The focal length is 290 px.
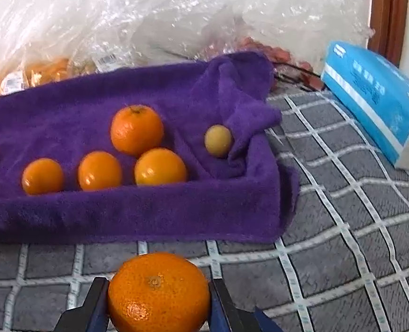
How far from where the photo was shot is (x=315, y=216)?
0.577 feet

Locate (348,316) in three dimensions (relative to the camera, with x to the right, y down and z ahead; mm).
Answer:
(79, 74, 125)

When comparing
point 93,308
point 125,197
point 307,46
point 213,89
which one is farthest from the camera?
point 307,46

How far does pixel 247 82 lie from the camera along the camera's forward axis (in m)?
0.310

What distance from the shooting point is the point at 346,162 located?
219mm

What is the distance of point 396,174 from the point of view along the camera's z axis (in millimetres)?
215

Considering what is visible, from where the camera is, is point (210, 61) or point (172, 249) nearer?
point (172, 249)

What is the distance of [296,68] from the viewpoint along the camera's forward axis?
35.2cm

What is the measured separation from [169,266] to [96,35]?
1.105 ft

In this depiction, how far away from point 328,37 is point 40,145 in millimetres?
419

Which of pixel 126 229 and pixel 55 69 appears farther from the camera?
pixel 55 69

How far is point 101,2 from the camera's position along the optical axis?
34.9 cm

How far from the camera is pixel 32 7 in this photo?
12.97 inches

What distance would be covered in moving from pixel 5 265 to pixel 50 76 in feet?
0.961

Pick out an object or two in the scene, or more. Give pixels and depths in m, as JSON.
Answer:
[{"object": "blue tissue pack", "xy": [387, 103], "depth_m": 0.219}]

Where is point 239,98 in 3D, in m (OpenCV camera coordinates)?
(0.030, -0.058, 0.241)

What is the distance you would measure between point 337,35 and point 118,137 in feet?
1.216

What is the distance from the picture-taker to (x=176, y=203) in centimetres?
15.9
